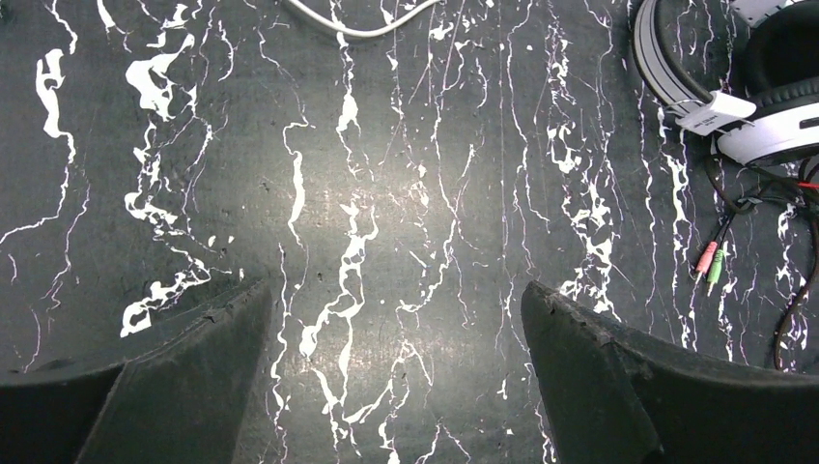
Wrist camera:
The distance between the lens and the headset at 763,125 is 0.348 metres.
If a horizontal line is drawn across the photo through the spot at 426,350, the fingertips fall above it.
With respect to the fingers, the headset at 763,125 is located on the right.
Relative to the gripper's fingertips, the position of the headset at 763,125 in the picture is higher.
